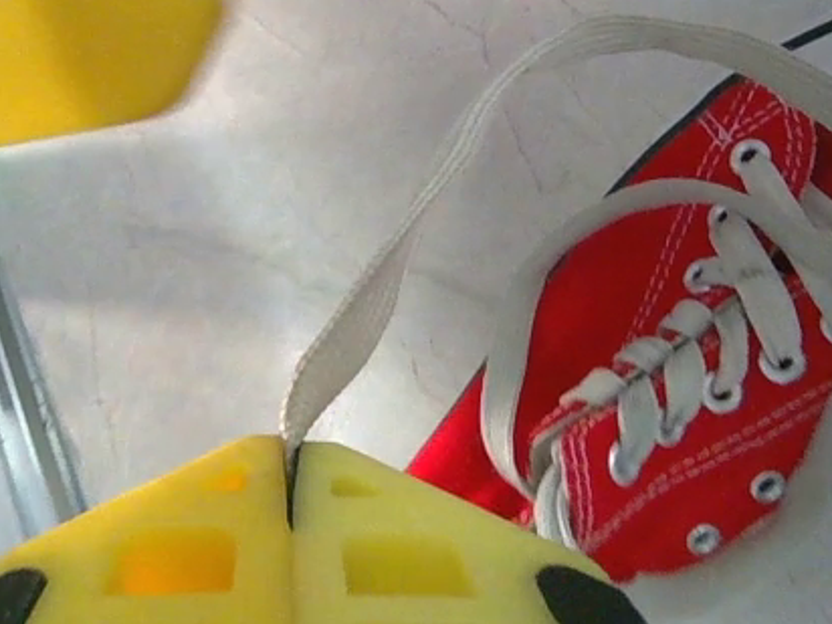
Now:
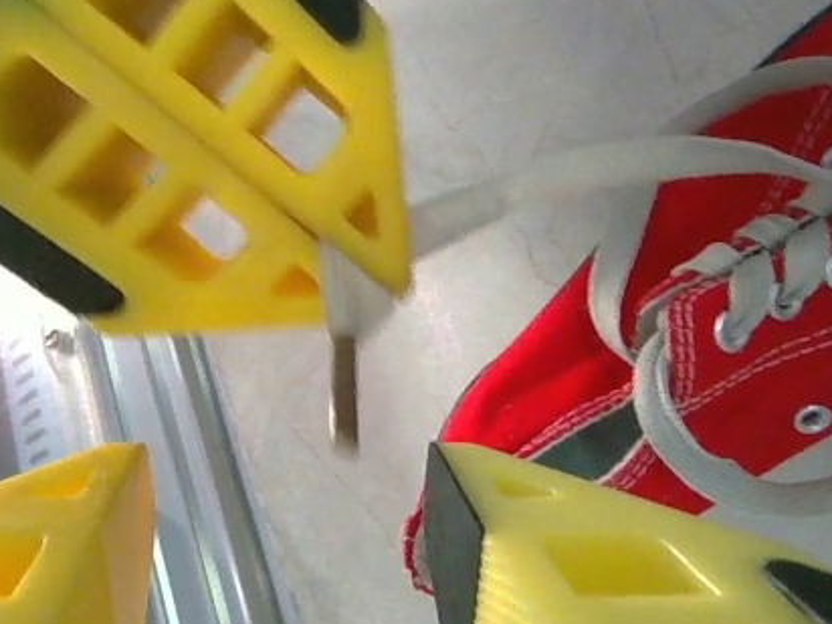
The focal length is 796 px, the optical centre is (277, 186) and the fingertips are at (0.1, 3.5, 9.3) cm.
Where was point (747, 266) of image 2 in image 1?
[631, 393]
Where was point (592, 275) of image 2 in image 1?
[483, 400]
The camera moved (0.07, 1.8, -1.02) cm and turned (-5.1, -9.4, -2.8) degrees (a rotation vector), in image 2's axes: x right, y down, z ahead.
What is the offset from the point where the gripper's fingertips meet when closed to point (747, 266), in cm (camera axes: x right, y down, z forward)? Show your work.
Match in image 1: (631, 393)
Lens distortion: small
With the camera's turn undone = (631, 393) rotated by (5.1, 9.4, 2.8) degrees = (782, 355)
Disparity in y = 355 - 266 = 89 px
Pixels from centre = 355 - 186 = 169 px
Depth = (focal length × move down - pixels from centre × move ahead) / disparity = (796 × 1.8 - 169 × (-1.02)) / 89 = (1432.8 - (-172.38)) / 89 = 1605.18 / 89 = 18.0 cm
Right of the camera ≈ 10.8 cm
Down from the camera ≈ 1.8 cm
From the fingertips = (right, down, depth) - fingertips = (10.8, 1.8, 18.0) - (0.1, 3.5, 9.3) = (10.7, -1.7, 8.7) cm
Between the fingers? no
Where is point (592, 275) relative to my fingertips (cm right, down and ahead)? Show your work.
Match in image 1: (483, 400)
Lens distortion: small
With the camera's turn undone = (483, 400) rotated by (5.1, 9.4, 2.8) degrees = (614, 349)
Disparity in y = 349 - 275 = 74 px
Pixels from centre = 349 - 186 = 163 px
Depth = (focal length × move down - pixels from centre × move ahead) / disparity = (796 × 1.8 - 163 × (-1.02)) / 74 = (1432.8 - (-166.26)) / 74 = 1599.06 / 74 = 21.6 cm
Right of the camera = (x - centre x) × depth / focal length = (592 - 277) × 21.6 / 796 = 8.5 cm
Down from the camera = (y - centre y) × depth / focal length = (275 - 186) × 21.6 / 796 = 2.4 cm
From the fingertips = (right, down, depth) - fingertips = (8.5, 2.4, 21.6) - (0.1, 3.5, 9.3) = (8.4, -1.1, 12.3) cm
Between the fingers? no
